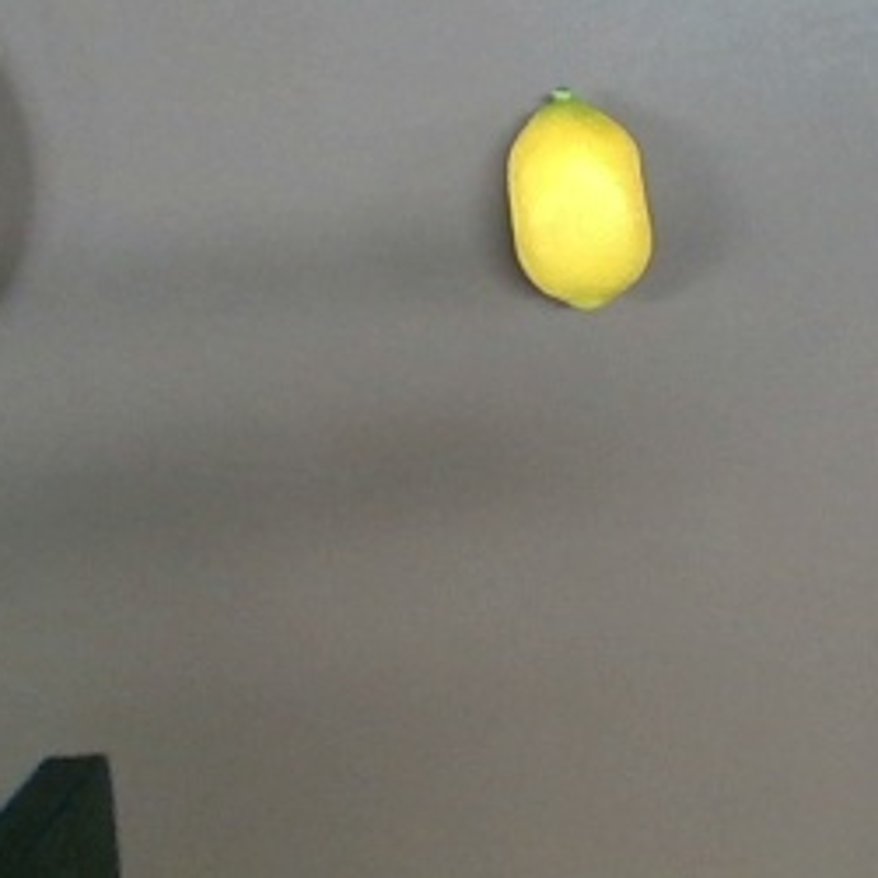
Is the yellow fruit at (571,166) more than 8.6 cm wide? (Y/N)
Answer: N
Centring the yellow fruit at (571,166) horizontally in the frame: does it need to travel right or left?
Answer: left
